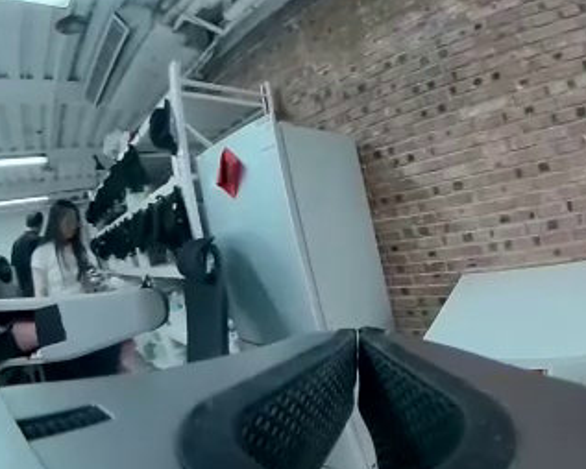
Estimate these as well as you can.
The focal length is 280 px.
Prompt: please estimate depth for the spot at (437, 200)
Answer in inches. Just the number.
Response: 44

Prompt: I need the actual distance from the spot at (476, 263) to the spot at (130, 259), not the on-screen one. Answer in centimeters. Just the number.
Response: 233

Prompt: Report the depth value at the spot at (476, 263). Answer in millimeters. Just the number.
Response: 1059

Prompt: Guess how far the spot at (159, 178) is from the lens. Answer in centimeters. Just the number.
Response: 217

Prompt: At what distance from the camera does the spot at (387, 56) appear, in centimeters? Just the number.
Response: 110

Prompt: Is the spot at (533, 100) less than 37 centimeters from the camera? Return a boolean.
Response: false

